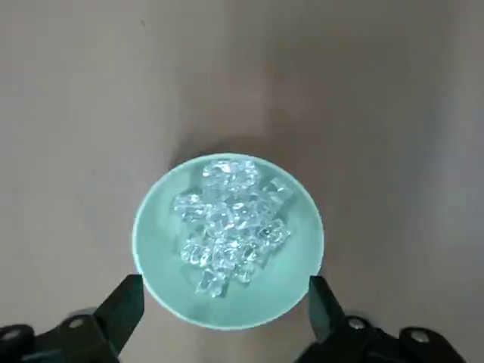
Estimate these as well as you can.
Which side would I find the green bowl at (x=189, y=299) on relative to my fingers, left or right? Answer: Left.
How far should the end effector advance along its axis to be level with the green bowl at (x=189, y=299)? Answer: Roughly 7.3 centimetres.
